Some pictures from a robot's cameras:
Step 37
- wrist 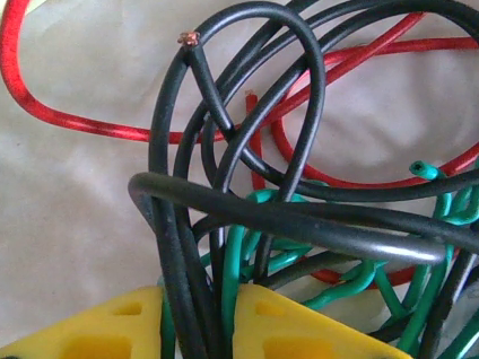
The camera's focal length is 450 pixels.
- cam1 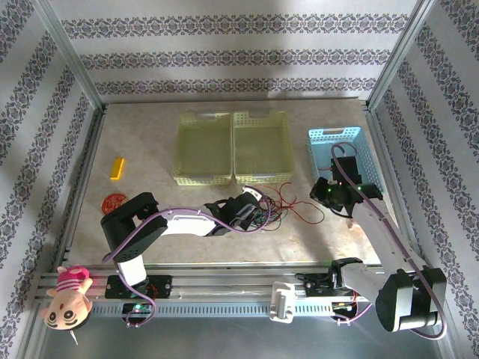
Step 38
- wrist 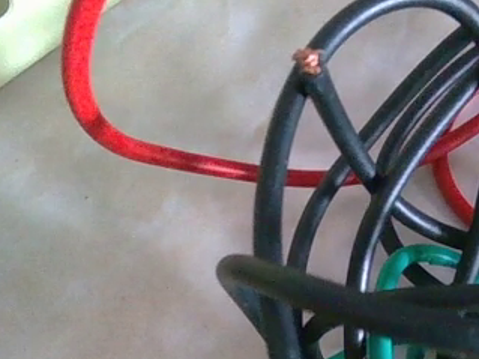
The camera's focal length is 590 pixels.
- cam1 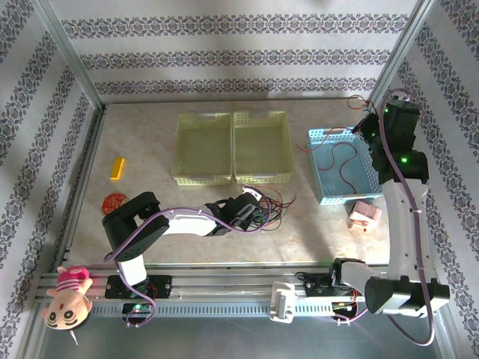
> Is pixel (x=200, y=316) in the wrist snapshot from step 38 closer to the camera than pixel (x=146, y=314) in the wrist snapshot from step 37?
No.
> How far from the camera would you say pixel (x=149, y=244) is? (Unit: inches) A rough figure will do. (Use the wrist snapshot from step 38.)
5 inches.
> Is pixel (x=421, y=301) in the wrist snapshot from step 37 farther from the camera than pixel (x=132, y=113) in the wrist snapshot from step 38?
No.
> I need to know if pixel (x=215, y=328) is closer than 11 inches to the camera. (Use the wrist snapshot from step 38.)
Yes.
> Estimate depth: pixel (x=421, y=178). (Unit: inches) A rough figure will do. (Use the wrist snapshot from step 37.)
5 inches.
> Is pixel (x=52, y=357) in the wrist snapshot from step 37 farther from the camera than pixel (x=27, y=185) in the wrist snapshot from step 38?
No.
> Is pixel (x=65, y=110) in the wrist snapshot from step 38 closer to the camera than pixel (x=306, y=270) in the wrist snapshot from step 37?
No.
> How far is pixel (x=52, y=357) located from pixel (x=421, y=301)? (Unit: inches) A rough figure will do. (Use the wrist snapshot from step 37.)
3 inches.
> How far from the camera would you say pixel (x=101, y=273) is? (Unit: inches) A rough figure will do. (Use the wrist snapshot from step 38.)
5 inches.
